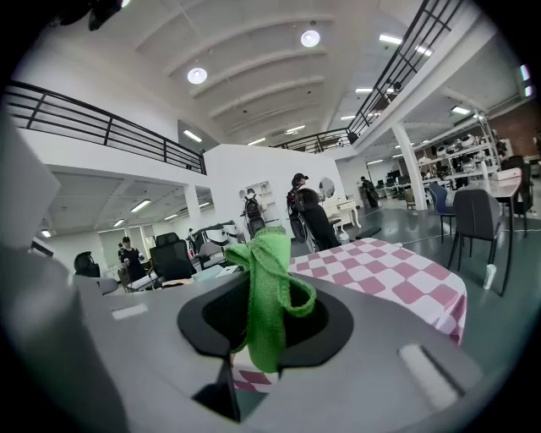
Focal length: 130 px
Which one is farther, camera-wise: the surface at (217, 142) or the cloth at pixel (269, 287)?
Answer: the surface at (217, 142)
Could you estimate how far the surface at (230, 193) is from the camera in meters?
Answer: 3.75 m
Say the depth of the surface at (235, 210). Give it in meters.
Answer: 3.72 m
The cloth at pixel (269, 287) and the surface at (230, 193): distance in meters?
Answer: 3.90 m
Which is the more faraway one, the surface at (161, 159) or the surface at (198, 183)?
Answer: the surface at (198, 183)
